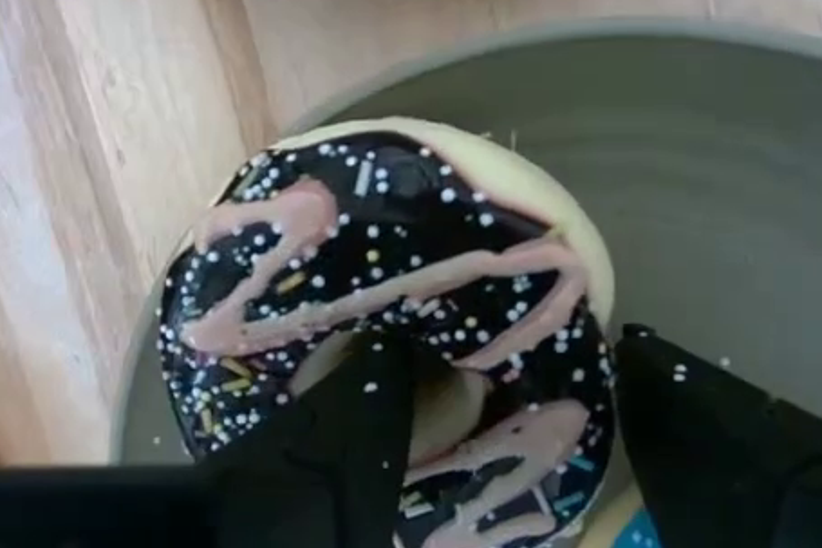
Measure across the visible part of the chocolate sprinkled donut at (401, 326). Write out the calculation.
Real size ≈ 7.4 cm
Edge pixels: (200, 219), (611, 450)
Size in pixels = √((611 - 200)² + (450 - 219)²) = 471 px
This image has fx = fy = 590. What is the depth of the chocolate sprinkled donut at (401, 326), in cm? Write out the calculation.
Depth = focal length · real size / size in pixels = 590 · 7.4 / 471 = 9.3 cm
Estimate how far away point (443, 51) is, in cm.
11.6
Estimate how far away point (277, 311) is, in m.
0.088
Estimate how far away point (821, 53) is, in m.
0.102
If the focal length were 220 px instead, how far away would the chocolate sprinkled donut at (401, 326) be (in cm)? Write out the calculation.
Depth = focal length · real size / size in pixels = 220 · 7.4 / 471 = 3.5 cm
